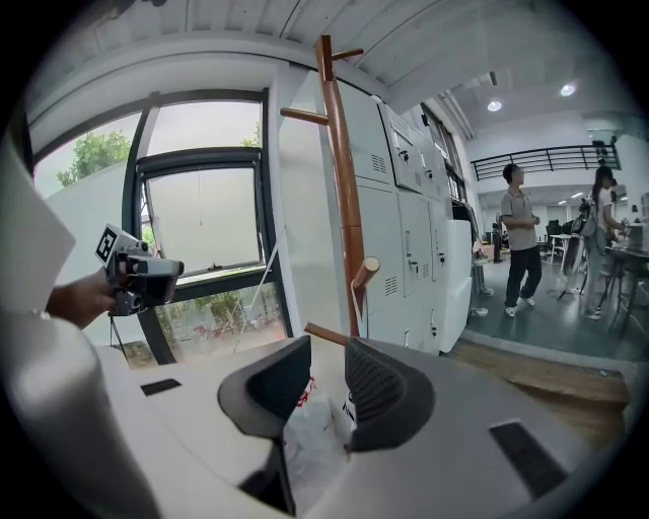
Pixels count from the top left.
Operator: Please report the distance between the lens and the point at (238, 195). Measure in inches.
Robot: 39.9
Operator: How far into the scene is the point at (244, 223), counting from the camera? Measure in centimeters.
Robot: 113.0
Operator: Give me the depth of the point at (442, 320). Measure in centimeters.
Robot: 89.1
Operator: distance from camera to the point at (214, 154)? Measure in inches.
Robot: 29.9
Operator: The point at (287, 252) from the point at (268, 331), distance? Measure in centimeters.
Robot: 95.3
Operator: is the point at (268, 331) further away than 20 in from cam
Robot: Yes
